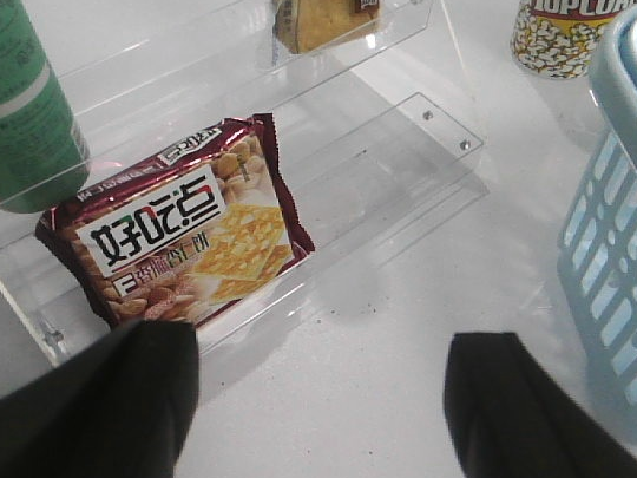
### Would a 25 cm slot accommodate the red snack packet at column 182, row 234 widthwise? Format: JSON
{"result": true}

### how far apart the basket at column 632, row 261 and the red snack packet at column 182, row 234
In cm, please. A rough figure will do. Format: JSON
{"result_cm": 26}

